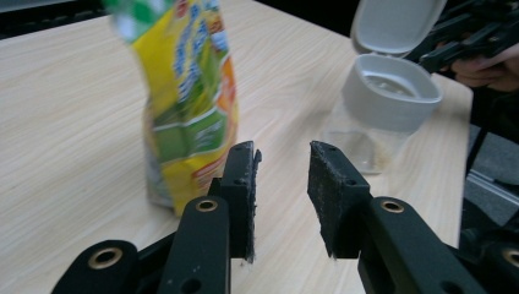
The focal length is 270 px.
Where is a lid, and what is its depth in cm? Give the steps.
Position in the image: (393, 22)
Opposite edges: (351, 28), (431, 28)
Apparent span = 431 − 351 = 80 px
Real span ≈ 7.7 cm
Depth = focal length × real span ÷ apparent span = 270 × 7.7 ÷ 80 = 26.0 cm
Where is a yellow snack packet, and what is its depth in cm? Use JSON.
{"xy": [182, 167], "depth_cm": 14.5}
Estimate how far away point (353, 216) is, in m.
0.076
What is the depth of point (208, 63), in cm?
12.9
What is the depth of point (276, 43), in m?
0.492
